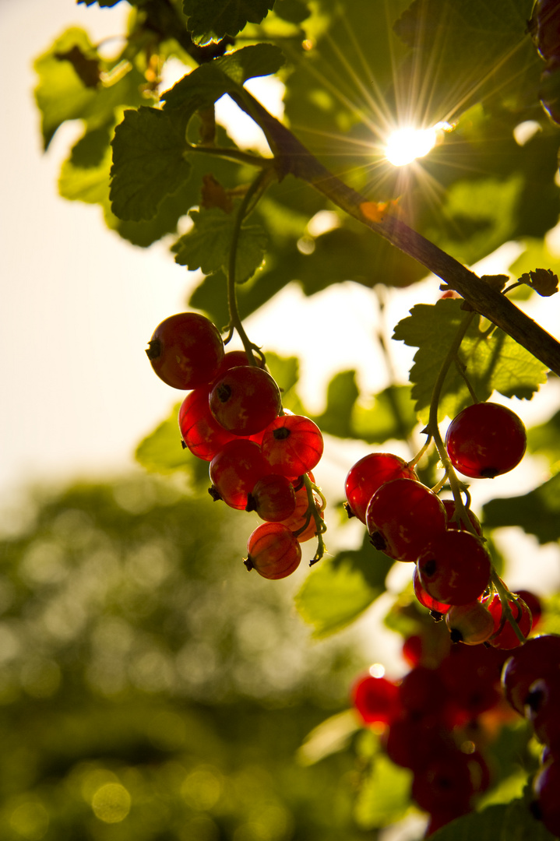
pixel (537, 653) depth from viewpoint: 0.081 m
estimated depth of the berry stem at (434, 423): 0.090 m
the red currant bunch at (244, 439) z-depth: 0.099 m
pixel (513, 515) camera depth: 0.145 m
sensor-to-pixel (501, 312) distance: 0.079 m
lens-to-pixel (376, 162) distance: 0.139 m
d(pixel (376, 162), pixel (537, 653)): 0.090 m
